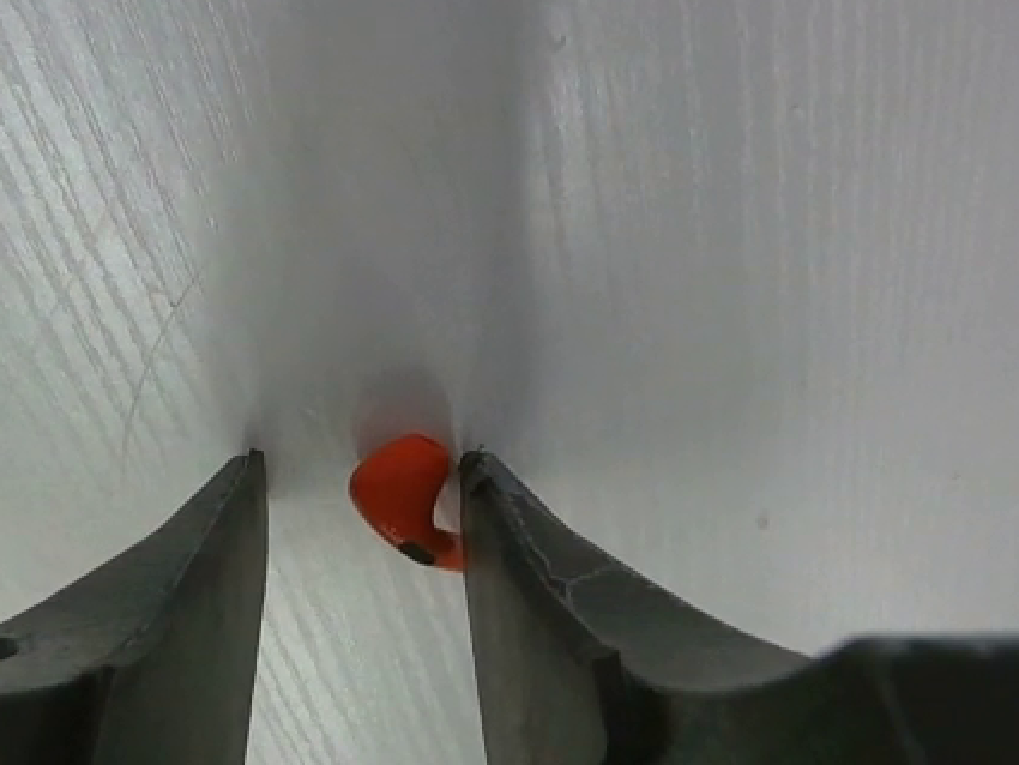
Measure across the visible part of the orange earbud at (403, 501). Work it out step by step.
Physical span ≈ 1.9 cm
Edge pixels: (395, 439), (411, 558)
Span in pixels = sqrt((411 - 395)^2 + (558 - 439)^2) = 120 px
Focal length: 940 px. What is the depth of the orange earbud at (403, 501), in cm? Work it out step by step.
Distance from the camera = focal length * physical span / span in pixels = 940 * 1.9 / 120 = 14.9 cm
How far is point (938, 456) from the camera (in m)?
0.154
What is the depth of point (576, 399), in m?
0.146
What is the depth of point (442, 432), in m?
0.148
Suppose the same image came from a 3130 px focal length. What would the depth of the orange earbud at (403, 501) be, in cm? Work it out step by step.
Distance from the camera = focal length * physical span / span in pixels = 3130 * 1.9 / 120 = 49.6 cm
